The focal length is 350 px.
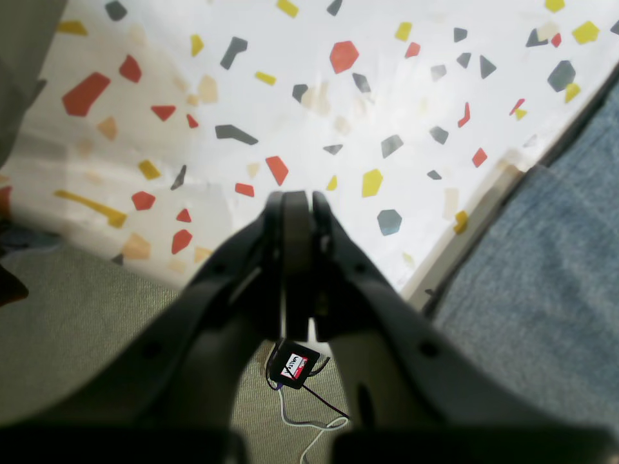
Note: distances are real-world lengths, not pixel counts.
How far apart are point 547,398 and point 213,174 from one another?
0.25 meters

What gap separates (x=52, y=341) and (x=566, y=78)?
94.0cm

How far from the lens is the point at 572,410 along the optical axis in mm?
238

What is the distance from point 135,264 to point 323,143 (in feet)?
0.34

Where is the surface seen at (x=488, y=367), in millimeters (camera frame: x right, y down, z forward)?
(110, 84, 221)

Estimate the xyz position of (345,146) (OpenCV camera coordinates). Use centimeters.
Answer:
(1.7, -4.2, 17.2)

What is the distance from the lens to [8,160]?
5.37 inches

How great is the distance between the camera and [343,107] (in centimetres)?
16.7

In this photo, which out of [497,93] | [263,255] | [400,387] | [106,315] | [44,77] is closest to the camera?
[400,387]

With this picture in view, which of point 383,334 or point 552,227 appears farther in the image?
point 552,227

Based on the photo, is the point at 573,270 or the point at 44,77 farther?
the point at 573,270

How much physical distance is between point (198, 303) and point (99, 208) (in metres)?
0.10

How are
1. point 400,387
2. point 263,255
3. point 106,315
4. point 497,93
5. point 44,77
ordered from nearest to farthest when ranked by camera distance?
point 400,387 < point 263,255 < point 44,77 < point 497,93 < point 106,315

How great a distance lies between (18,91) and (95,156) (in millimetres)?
40

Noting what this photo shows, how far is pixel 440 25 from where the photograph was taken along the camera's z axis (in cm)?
16.5

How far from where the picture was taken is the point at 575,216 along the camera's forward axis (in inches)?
7.95

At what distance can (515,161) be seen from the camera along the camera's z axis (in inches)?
7.41

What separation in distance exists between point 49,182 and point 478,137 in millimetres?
200

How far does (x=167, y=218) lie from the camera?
0.16 meters

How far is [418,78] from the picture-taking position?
16.9 cm

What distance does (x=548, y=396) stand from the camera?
0.23 m

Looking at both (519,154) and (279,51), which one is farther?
(519,154)

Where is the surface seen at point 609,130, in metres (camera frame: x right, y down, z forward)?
(0.159, -0.054, 0.192)
